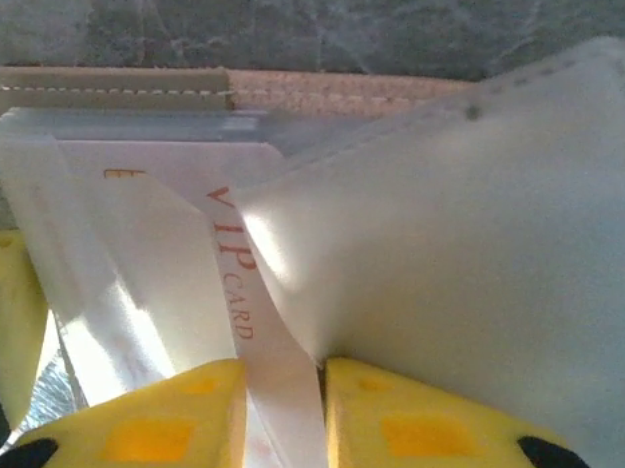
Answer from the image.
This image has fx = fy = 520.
Input: What three-part shift, in the hand's frame, reaches the pale credit card located at 230,256 in inches? Number only. Count right and up and forward as positive.
Output: -0.4, 0.9, 0.2
